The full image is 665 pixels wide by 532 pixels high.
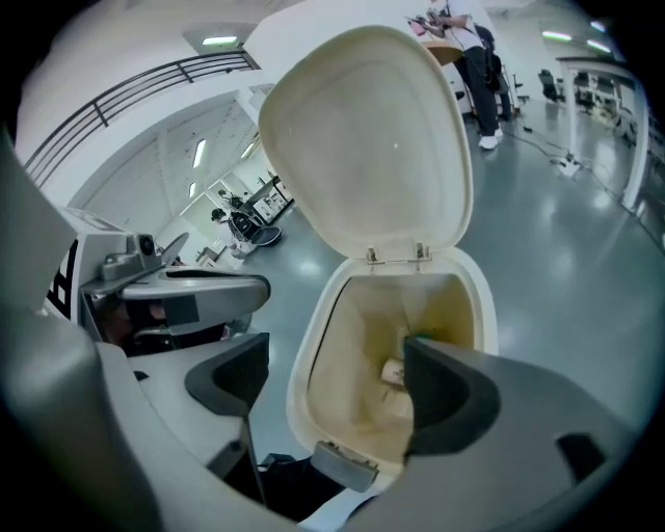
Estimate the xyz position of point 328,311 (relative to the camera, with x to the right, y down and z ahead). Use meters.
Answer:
(-0.005, 0.068, 0.223)

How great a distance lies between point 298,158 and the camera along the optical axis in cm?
16.3

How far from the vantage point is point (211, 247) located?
20.791 feet

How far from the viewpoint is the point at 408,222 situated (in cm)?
18.4

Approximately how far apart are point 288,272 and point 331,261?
1.387 ft

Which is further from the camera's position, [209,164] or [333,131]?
[209,164]

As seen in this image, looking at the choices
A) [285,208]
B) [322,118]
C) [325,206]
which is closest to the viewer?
[322,118]

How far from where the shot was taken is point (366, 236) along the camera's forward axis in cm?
22.1

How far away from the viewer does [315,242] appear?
1300 mm

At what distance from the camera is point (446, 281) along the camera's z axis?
0.568 ft

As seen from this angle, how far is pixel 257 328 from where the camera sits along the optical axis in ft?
3.31

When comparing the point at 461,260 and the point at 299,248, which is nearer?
the point at 461,260

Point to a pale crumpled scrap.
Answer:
(393,373)

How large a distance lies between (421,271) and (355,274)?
95mm

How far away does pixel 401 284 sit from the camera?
220 millimetres

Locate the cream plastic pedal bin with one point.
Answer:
(297, 377)

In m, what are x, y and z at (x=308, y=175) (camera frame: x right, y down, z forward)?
(-0.030, -0.111, 0.178)

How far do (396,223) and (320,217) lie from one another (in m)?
0.10

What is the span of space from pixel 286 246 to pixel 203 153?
16.132 feet
